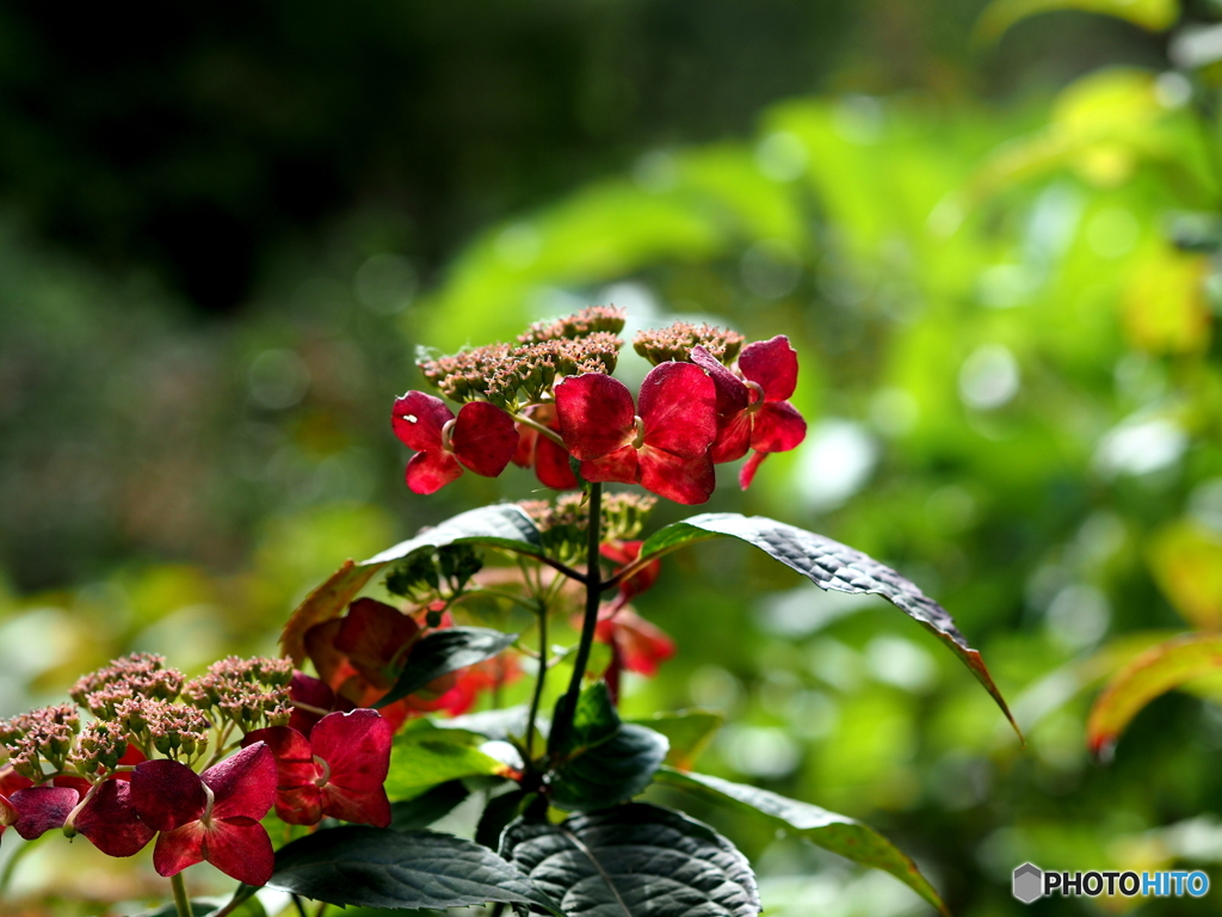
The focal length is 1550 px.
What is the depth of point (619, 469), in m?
0.30
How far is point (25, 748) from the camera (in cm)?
29.3
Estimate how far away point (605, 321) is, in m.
0.34
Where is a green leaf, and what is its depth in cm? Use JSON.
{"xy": [827, 574], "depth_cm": 29.0}
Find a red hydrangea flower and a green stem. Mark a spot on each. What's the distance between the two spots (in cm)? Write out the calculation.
Red hydrangea flower: pixel (646, 434), depth ≈ 29.9 cm
Green stem: pixel (587, 623), depth ≈ 31.8 cm
Offset across the image ≈ 4.0 cm
Depth offset = 31.8 - 29.9 = 1.9 cm
Total distance = sqrt(offset across the image^2 + depth offset^2) = sqrt(4.0^2 + 1.9^2) = 4.4 cm
